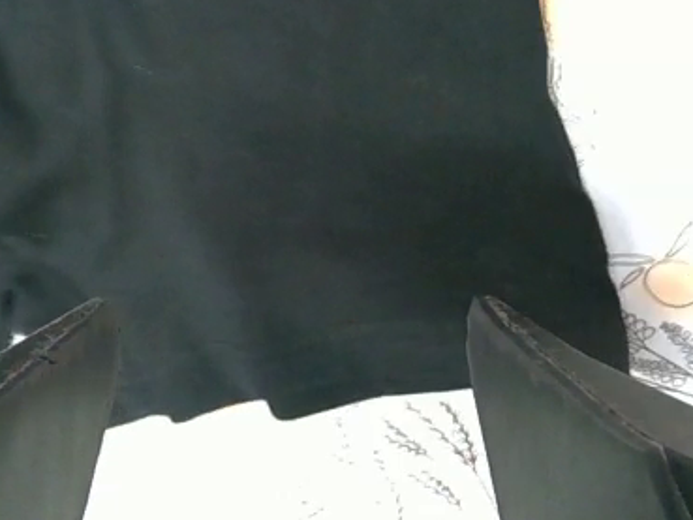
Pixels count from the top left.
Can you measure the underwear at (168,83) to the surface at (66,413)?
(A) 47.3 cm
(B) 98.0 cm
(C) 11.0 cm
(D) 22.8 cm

C

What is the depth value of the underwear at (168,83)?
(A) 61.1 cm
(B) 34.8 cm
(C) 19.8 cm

C

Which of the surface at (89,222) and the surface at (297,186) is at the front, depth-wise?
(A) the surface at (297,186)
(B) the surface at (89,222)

A

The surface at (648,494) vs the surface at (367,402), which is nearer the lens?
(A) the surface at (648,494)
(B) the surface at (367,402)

A

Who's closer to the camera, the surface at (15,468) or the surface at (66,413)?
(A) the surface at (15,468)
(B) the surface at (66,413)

A

